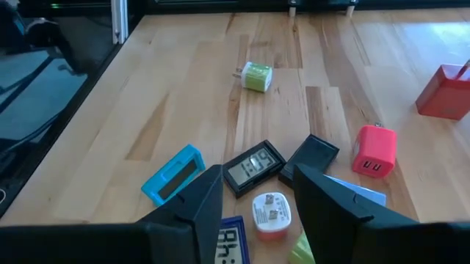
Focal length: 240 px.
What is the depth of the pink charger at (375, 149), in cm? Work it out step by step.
Physical size: about 5.1 cm
Opposite edges: (372, 176), (378, 126)
Size in the image = sqrt((378 - 372)^2 + (176 - 126)^2) = 50 px
Depth = focal length * physical size / size in the image = 240 * 5.1 / 50 = 24.5 cm
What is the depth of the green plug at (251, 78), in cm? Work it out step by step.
Physical size: about 3.3 cm
Opposite edges: (249, 88), (256, 64)
Size in the image = sqrt((256 - 249)^2 + (88 - 64)^2) = 25 px
Depth = focal length * physical size / size in the image = 240 * 3.3 / 25 = 31.7 cm
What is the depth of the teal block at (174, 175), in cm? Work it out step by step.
Physical size: about 6.3 cm
Opposite edges: (149, 197), (201, 153)
Size in the image = sqrt((201 - 149)^2 + (197 - 153)^2) = 68 px
Depth = focal length * physical size / size in the image = 240 * 6.3 / 68 = 22.2 cm
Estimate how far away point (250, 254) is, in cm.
20.7
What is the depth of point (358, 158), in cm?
23.2
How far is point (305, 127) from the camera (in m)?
0.289
